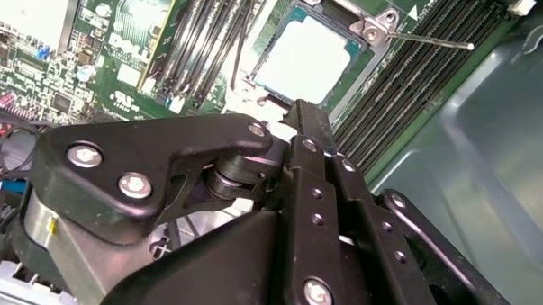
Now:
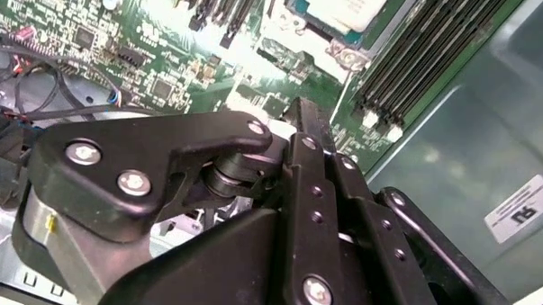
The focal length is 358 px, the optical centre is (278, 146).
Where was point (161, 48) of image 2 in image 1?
[134, 112]
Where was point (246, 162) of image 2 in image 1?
moved
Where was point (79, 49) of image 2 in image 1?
[57, 113]
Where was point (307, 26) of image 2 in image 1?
[268, 97]
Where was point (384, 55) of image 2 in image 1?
[342, 121]
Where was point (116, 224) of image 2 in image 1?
on the gripper
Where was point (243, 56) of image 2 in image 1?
hidden
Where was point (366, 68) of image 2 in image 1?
hidden
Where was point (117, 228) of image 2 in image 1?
on the gripper
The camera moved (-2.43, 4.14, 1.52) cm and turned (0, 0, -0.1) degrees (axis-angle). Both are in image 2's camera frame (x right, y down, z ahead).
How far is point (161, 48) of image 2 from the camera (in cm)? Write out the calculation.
In image 1: (134, 112)
Lens distortion: small
With the camera's turn undone = (134, 112) rotated by (0, 0, 0.1) degrees = (134, 112)
Parallax in y = 112 − 48 = 64 px
Pixels from centre = 112 − 146 = -34 px
Depth = (focal length × move down − pixels from centre × move ahead) / parallax = (358 × 4.14 − (-34) × 1.52) / 64 = (1482.12 − (-51.68)) / 64 = 1533.8 / 64 = 24.0 cm
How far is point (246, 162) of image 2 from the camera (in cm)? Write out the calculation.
In image 1: it moved, so can't triangulate
Depth by eye ≈ 11.2 cm
